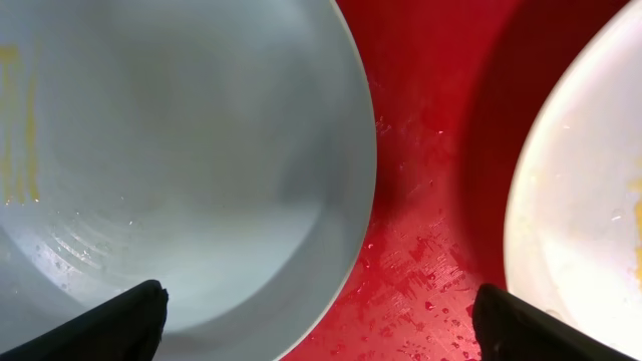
Query: Is moving up or moving down in the wrist cam view what aims the gripper at the white plate at <188, 182>?
Result: Up.
Query: What side-to-side motion aligns the claw with the white plate at <188, 182>, in m?
Result: 0.052 m to the left.
Query: How far should I advance the hand so its fingertips are level with the white plate at <188, 182>, in m?
Result: 0.046 m.
